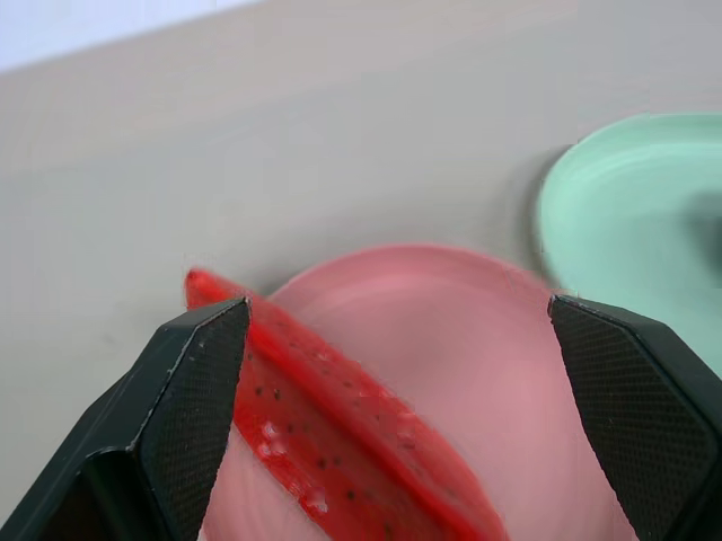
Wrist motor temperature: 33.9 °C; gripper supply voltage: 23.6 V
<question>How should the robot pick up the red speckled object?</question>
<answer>Close the jaws gently across its narrow width so it isn't squashed or knocked off the plate.</answer>
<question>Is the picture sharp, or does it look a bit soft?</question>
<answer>A bit soft and blurry.</answer>
<question>whats closer to the camera the wedge at x=337, y=417 or the point at x=202, y=477
Reply in plain English.</question>
<answer>The point at x=202, y=477 is closer to the camera.</answer>
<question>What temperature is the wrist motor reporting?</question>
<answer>The wrist motor is reporting 33.9 °C.</answer>
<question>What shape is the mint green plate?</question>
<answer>It looks round, though part of it is out of view.</answer>
